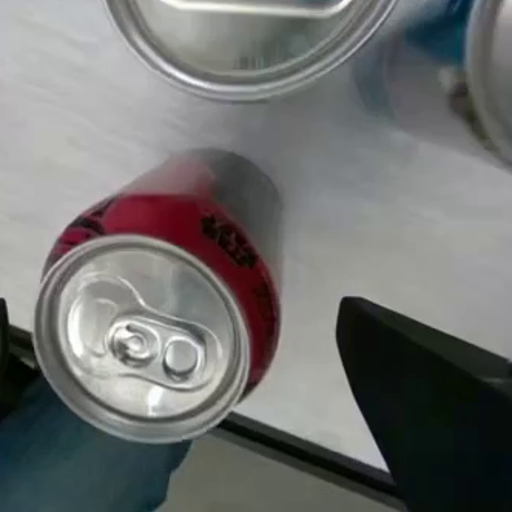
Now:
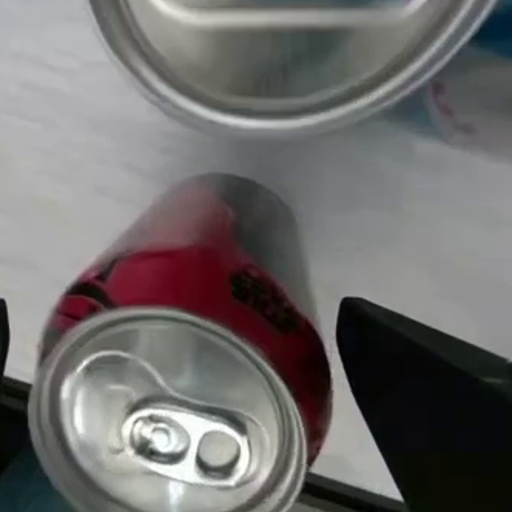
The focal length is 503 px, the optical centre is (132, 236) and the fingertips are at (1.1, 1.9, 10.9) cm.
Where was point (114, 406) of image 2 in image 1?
[100, 316]
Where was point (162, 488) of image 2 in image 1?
[133, 387]
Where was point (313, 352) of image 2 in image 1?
[265, 286]
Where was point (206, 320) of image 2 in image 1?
[178, 248]
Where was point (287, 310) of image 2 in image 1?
[246, 250]
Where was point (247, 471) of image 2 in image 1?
[202, 376]
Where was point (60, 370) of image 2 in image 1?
[58, 283]
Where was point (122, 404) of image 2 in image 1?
[106, 315]
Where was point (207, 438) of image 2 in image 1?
[172, 347]
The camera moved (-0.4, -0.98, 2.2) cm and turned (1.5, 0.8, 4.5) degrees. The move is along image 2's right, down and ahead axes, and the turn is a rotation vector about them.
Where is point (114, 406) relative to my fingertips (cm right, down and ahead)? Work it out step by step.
In image 1: (100, 316)
Lens distortion: small
Corrected for the turn = (100, 316) rotated by (-1.5, -0.8, -4.5) degrees = (100, 332)
Disparity in y = 332 − 406 = -74 px
Pixels from centre = 332 − 236 = 96 px
Depth = (focal length × move down − pixels from centre × move ahead) ÷ disparity = (503 × (-0.98) − 96 × 2.2) ÷ (-74) = (-492.94 − 211.2) ÷ (-74) = -704.14 ÷ (-74) = 9.5 cm
Right of the camera = (x − centre x) × depth ÷ focal length = (114 − 132) × 9.5 ÷ 503 = -0.3 cm
Down from the camera = (y − centre y) × depth ÷ focal length = (406 − 236) × 9.5 ÷ 503 = 3.2 cm
From the fingertips = (right, down, depth) − fingertips = (-0.3, 3.2, 9.5) − (1.1, 1.9, 10.9) = (-1.4, 1.3, -1.4) cm
Between the fingers? yes
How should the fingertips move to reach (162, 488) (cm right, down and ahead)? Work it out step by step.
In image 1: (133, 387)
Lens distortion: small
Corrected for the turn = (133, 387) rotated by (-1.5, -0.8, -4.5) degrees = (138, 401)
Disparity in y = 401 − 488 = -87 px
Pixels from centre = 401 − 236 = 165 px
Depth = (focal length × move down − pixels from centre × move ahead) ÷ disparity = (503 × (-0.98) − 165 × 2.2) ÷ (-87) = (-492.94 − 363) ÷ (-87) = -855.94 ÷ (-87) = 9.8 cm
Right of the camera = (x − centre x) × depth ÷ focal length = (162 − 132) × 9.8 ÷ 503 = 0.6 cm
Down from the camera = (y − centre y) × depth ÷ focal length = (488 − 236) × 9.8 ÷ 503 = 4.9 cm
From the fingertips = (right, down, depth) − fingertips = (0.6, 4.9, 9.8) − (1.1, 1.9, 10.9) = (-0.5, 3.0, -1.1) cm
Between the fingers? no
